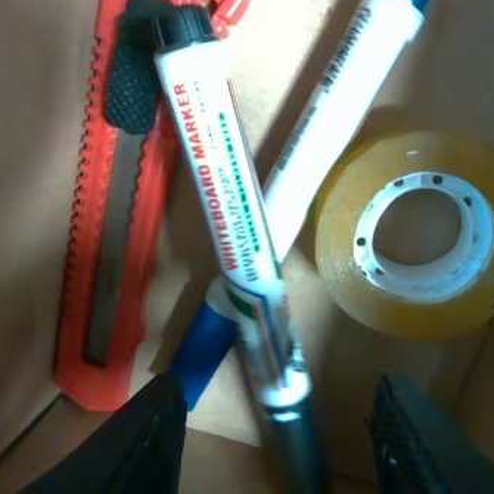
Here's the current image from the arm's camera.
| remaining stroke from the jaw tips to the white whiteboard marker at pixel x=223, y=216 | 0.03 m. |
